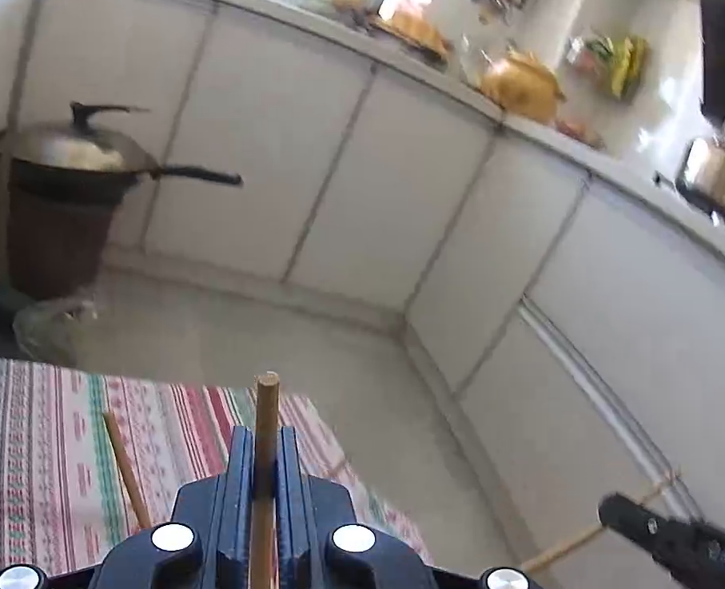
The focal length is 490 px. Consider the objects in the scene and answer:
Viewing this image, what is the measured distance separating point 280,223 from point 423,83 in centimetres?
52.3

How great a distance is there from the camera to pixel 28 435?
398 mm

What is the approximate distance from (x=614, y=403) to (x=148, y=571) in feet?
3.070

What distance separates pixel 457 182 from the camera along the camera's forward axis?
1.345 meters

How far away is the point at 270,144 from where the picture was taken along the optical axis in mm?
1136

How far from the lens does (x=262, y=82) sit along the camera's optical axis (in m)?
1.051

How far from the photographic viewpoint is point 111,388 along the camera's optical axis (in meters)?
0.509

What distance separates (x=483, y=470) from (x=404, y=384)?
1.173 feet

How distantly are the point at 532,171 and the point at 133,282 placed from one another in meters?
1.064

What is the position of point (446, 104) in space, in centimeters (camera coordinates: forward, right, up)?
(121.8, 23.5, 49.5)

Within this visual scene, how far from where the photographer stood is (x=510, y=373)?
1.093 meters

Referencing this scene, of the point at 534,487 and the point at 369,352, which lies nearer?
the point at 534,487

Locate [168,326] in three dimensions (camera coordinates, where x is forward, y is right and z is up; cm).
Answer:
(110.4, -45.9, -7.4)

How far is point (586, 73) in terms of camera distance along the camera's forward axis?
146.1 cm

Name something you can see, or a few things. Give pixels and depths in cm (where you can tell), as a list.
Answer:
- lidded wok (84, 156): 75.2 cm
- patterned tablecloth (12, 479): 34.8 cm
- wooden chopstick (265, 519)
- white cabinets (316, 173): 121.2 cm

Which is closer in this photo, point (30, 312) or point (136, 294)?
point (30, 312)

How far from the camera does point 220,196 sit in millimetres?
1165

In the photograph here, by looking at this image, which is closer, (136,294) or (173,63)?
(173,63)
